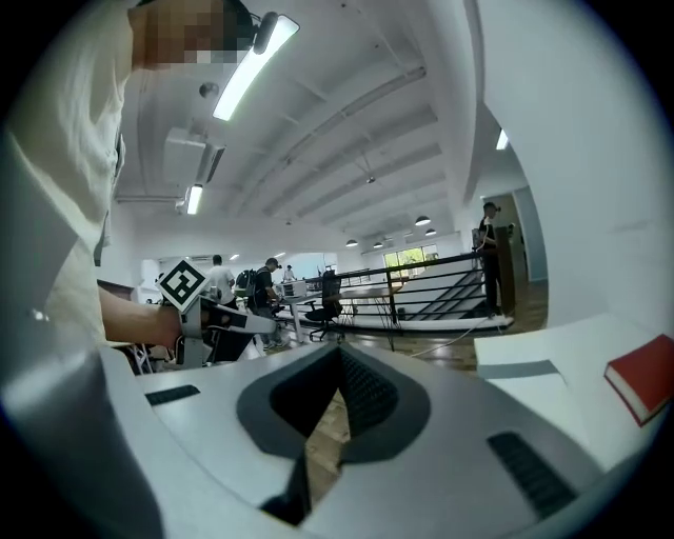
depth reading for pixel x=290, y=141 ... 7.3 ft.
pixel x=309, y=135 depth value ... 6.8 ft.
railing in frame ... Yes.
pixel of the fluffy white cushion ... No fluffy white cushion in view.
